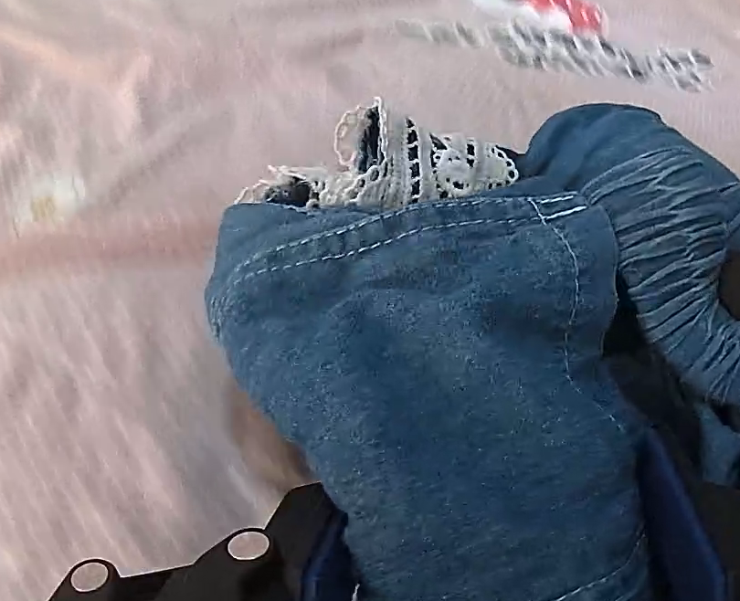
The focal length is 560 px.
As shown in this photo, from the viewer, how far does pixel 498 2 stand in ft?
1.193

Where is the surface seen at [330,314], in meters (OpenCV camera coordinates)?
(-0.008, 0.003, 0.111)

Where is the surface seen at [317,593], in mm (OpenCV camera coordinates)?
(-10, 42, 75)

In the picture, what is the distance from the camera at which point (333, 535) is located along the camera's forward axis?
8.6 centimetres

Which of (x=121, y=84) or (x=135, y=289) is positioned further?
(x=121, y=84)

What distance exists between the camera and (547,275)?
105 mm

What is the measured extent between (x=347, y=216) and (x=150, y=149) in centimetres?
14.1

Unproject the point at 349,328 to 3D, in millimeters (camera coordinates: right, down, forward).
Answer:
(-4, 5, 105)

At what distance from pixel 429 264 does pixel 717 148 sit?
286 millimetres

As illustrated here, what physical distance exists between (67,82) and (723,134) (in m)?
0.394

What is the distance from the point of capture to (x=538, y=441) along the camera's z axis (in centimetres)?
8.8

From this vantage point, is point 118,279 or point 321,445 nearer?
point 321,445

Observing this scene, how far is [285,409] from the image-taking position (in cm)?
10.3

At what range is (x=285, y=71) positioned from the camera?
27.0 cm

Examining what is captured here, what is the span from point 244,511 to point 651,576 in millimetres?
103

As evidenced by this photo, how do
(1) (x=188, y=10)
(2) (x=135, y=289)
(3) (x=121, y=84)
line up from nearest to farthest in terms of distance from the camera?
(2) (x=135, y=289) → (3) (x=121, y=84) → (1) (x=188, y=10)

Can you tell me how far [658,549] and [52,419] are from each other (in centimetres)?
16.0

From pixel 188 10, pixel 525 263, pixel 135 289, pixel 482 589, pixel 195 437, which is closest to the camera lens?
pixel 482 589

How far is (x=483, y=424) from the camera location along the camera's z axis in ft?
0.292

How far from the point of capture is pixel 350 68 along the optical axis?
283 mm

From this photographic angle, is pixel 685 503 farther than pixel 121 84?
No

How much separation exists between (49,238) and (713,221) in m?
0.216

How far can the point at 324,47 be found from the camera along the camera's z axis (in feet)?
0.954
